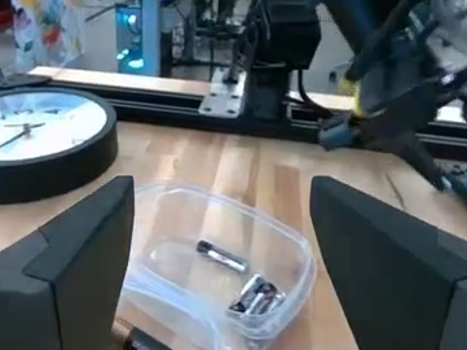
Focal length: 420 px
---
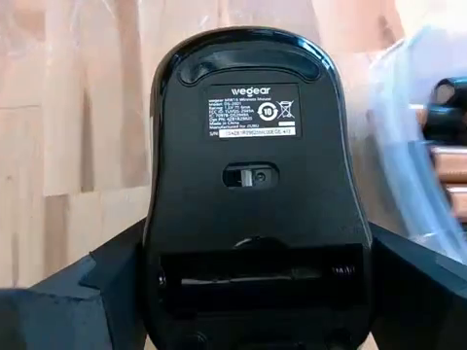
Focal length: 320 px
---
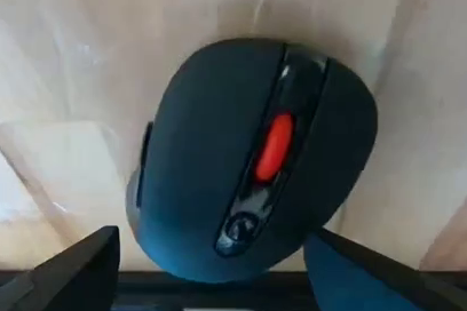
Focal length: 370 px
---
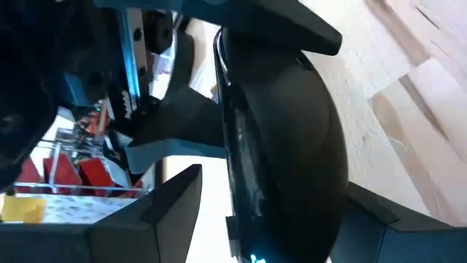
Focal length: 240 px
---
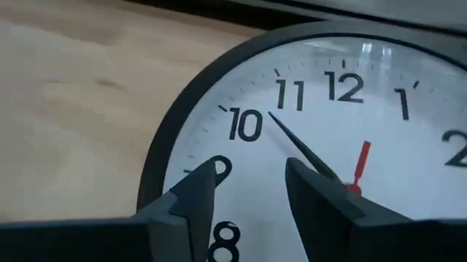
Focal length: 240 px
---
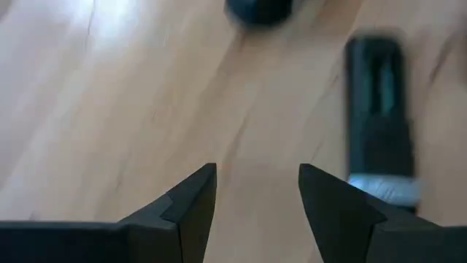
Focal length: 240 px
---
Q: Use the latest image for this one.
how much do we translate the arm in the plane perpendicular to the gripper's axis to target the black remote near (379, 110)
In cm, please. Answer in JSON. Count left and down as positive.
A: {"left_cm": -9.0, "down_cm": -1.5}
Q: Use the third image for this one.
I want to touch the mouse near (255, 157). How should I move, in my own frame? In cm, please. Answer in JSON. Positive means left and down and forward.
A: {"left_cm": -0.7, "down_cm": -3.0, "forward_cm": -1.2}
